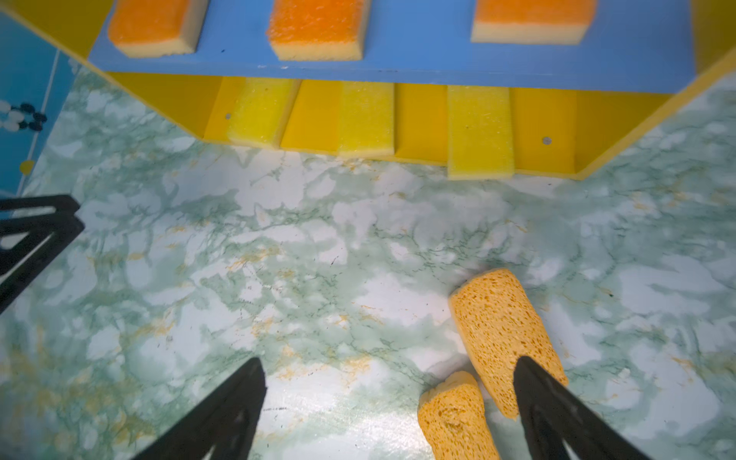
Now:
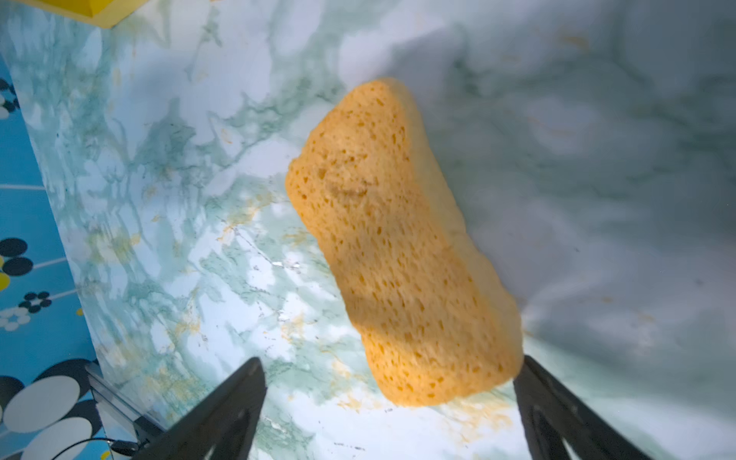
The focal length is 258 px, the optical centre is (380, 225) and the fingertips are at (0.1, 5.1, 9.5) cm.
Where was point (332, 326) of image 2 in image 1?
[291, 324]
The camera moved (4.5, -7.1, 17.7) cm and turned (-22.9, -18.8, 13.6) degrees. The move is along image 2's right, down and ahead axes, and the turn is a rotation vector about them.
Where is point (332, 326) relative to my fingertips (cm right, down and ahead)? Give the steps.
In image 1: (291, 324)
Lens distortion: small
Corrected for the turn = (291, 324) rotated by (22.9, 18.8, -13.6) degrees = (393, 221)
Parallax in y = 221 - 326 = -105 px
Pixels from centre = 221 - 225 = -4 px
Depth = (focal length × move down - pixels from centre × move ahead) / parallax = (258 × (-7.1) - (-4) × 17.7) / (-105) = (-1831.8 - (-70.8)) / (-105) = -1761 / (-105) = 16.8 cm
Right of the camera ≈ -3.1 cm
Down from the camera ≈ 6.1 cm
From the fingertips = (right, down, depth) - fingertips = (-3.1, 6.1, 16.8) - (0.1, 5.1, 9.5) = (-3.2, 1.0, 7.3) cm
Between the fingers? no
